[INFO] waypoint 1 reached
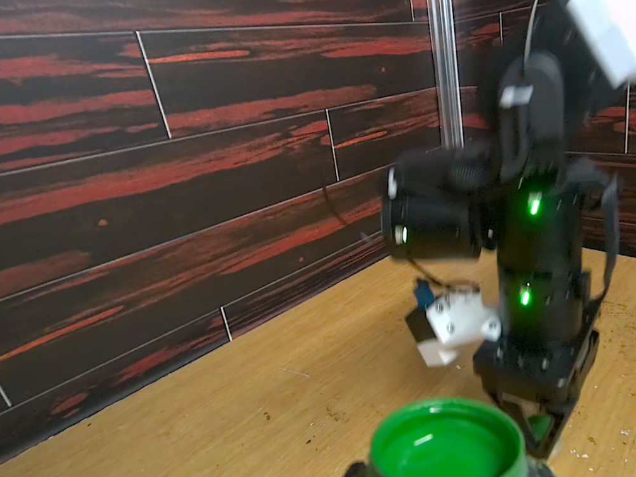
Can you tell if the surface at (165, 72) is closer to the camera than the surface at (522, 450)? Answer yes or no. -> No
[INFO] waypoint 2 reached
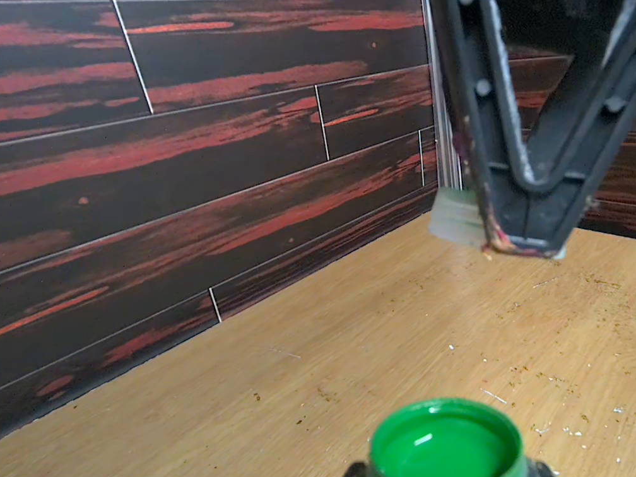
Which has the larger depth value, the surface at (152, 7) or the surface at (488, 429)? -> The surface at (152, 7) is the farther one.
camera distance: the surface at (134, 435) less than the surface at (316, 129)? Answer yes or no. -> Yes
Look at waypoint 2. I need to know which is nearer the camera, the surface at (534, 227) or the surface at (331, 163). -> The surface at (534, 227), it seems.
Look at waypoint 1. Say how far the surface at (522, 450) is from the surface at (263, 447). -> Best guess: 419 mm.
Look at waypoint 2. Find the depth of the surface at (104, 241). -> I'd estimate 566 mm.
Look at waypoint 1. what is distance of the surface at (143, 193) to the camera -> Close to 572 mm.
